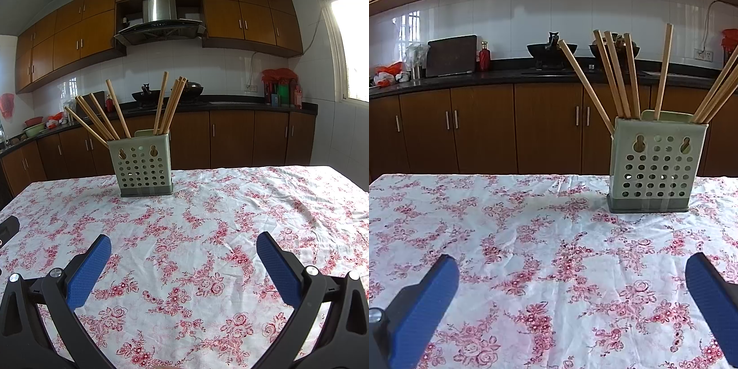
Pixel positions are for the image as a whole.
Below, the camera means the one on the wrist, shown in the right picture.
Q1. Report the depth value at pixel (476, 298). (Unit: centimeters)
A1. 25.2 centimeters

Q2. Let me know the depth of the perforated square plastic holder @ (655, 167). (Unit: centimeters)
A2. 36.6 centimeters

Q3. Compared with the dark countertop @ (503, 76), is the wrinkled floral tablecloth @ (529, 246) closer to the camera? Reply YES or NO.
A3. YES

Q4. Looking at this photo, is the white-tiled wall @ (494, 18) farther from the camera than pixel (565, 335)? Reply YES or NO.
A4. YES

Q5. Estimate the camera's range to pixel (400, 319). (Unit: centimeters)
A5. 6.8 centimeters

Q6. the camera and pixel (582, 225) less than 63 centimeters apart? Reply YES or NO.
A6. YES

